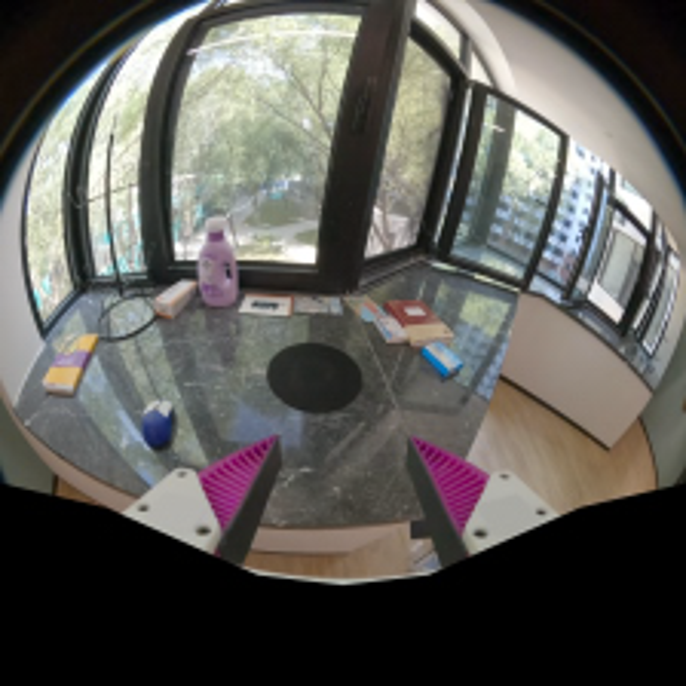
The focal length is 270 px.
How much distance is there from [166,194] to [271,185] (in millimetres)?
360

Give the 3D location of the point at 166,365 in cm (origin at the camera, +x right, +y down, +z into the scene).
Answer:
(-42.9, 5.8, 54.7)

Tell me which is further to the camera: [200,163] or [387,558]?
[387,558]

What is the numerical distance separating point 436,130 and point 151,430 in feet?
4.971

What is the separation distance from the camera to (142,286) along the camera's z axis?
0.789 m

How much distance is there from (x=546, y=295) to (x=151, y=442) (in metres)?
2.225

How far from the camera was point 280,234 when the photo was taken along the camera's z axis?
813 mm

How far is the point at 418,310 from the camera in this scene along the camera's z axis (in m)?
0.866

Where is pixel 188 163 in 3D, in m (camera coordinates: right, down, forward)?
(-0.491, -0.564, 0.590)

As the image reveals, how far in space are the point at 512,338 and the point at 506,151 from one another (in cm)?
141.6

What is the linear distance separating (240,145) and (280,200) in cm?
23.7

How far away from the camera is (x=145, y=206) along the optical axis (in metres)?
0.594

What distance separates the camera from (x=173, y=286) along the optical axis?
804 mm

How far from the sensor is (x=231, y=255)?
694 millimetres

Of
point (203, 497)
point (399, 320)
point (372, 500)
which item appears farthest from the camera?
point (399, 320)

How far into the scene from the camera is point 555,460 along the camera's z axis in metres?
1.381

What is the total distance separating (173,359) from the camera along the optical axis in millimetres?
564

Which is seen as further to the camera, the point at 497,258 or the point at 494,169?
the point at 497,258

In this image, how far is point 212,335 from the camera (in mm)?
661

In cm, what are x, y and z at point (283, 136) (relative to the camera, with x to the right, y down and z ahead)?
(-17.8, -60.8, 60.0)

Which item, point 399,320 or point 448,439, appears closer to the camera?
point 448,439

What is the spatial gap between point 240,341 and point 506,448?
1782 mm

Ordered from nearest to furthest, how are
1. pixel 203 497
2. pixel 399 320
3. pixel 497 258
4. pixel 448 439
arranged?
pixel 203 497 < pixel 448 439 < pixel 399 320 < pixel 497 258
